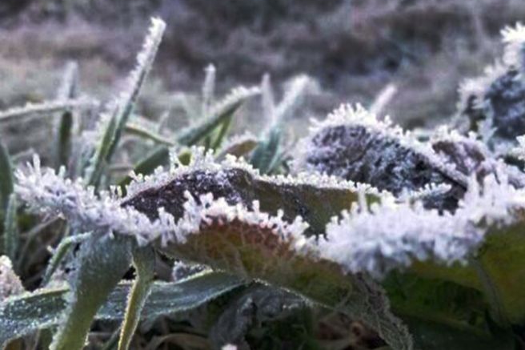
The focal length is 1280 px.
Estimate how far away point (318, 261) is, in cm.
25.5
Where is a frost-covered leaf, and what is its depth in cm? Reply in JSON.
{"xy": [246, 189], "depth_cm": 28.4}
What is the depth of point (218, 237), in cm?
25.4
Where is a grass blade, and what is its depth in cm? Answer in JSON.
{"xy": [124, 104], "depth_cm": 40.1}
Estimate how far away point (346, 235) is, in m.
0.228
